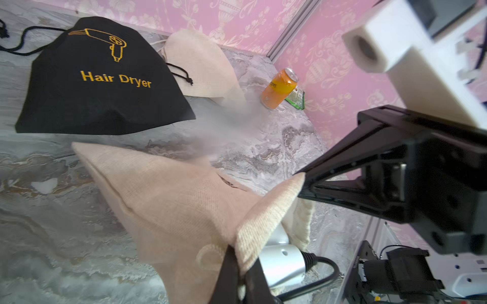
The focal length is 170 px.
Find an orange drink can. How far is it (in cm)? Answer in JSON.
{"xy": [283, 83], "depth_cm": 48.6}
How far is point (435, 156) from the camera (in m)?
0.10
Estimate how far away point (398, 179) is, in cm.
11.5
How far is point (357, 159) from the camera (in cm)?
12.0
